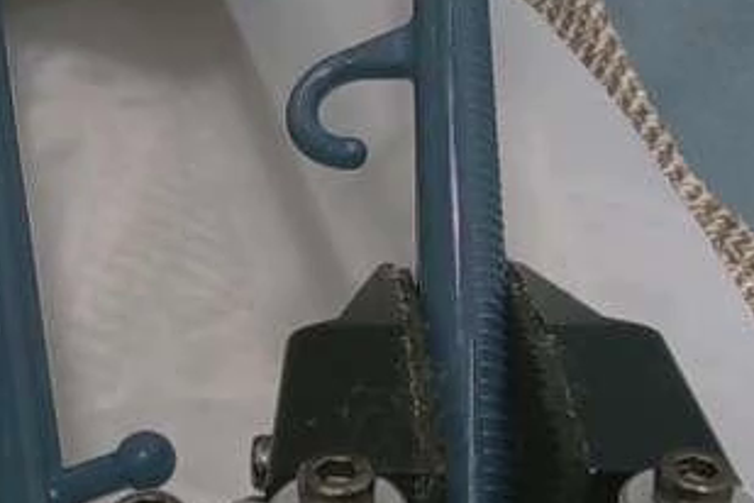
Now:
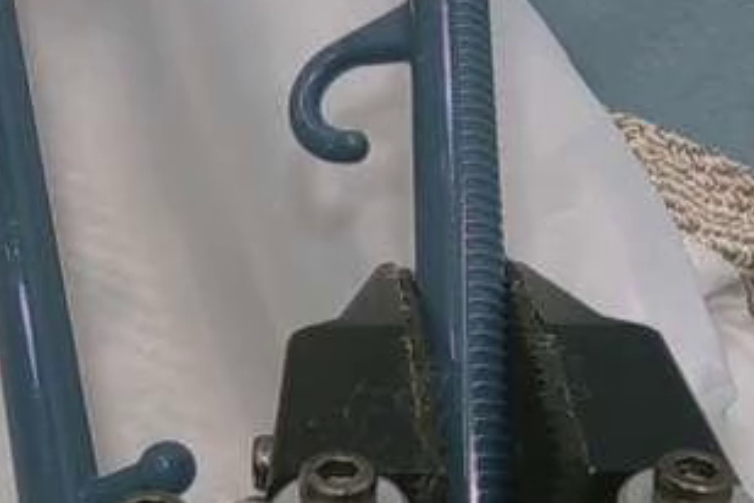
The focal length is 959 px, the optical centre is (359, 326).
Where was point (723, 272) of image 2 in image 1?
out of view
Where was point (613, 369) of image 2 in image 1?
on the gripper
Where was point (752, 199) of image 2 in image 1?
out of view
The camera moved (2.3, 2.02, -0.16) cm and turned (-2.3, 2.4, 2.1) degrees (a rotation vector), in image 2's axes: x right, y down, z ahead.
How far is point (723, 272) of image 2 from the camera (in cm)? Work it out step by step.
Match in image 1: out of view, so can't triangulate
Depth ≈ 19.0 cm
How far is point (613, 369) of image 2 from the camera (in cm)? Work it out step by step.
Match in image 1: it moves with the camera, so can't triangulate
Depth ≈ 14.7 cm
